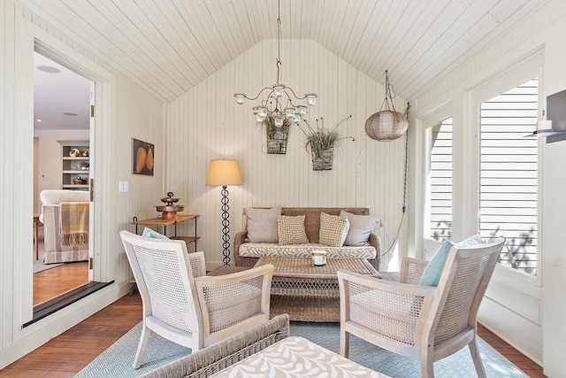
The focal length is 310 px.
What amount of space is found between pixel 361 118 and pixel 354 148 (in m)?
0.44

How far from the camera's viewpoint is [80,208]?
163 inches

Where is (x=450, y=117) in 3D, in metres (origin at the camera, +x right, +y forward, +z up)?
(1.82, 3.36, 0.78)

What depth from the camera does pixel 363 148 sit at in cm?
440

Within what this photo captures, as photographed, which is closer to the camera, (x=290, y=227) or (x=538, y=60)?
(x=538, y=60)

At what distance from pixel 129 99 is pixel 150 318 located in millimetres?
2596

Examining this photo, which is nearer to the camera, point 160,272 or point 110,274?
point 160,272

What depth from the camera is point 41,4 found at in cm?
218

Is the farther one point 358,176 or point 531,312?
point 358,176

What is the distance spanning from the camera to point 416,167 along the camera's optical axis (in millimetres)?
4102

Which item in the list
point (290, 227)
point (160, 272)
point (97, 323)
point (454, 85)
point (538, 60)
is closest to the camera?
point (160, 272)

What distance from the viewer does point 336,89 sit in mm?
4434

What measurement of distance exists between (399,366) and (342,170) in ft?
9.18

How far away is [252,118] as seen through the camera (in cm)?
448

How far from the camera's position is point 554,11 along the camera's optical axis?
6.32ft

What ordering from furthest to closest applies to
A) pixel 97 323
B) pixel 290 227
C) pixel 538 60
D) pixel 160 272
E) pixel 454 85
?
pixel 290 227 → pixel 454 85 → pixel 97 323 → pixel 538 60 → pixel 160 272

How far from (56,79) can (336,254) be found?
4.36 meters

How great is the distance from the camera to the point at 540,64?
2.13 meters

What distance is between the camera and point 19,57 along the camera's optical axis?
211 cm

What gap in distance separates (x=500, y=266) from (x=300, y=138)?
281cm

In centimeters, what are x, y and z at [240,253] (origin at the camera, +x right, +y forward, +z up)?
(-52, 373, -78)

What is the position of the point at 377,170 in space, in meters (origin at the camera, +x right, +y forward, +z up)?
(1.34, 4.39, 0.26)

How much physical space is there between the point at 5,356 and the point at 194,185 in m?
2.85
